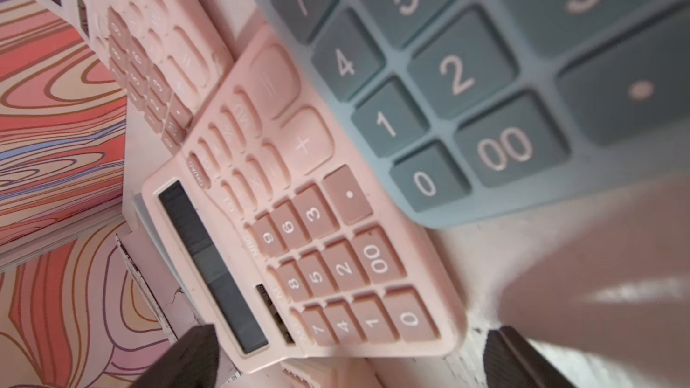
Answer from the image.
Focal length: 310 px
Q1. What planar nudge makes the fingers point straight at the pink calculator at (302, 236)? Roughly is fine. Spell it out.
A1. two centimetres to the left; one centimetre up

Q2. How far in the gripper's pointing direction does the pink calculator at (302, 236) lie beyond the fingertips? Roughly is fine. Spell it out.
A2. four centimetres

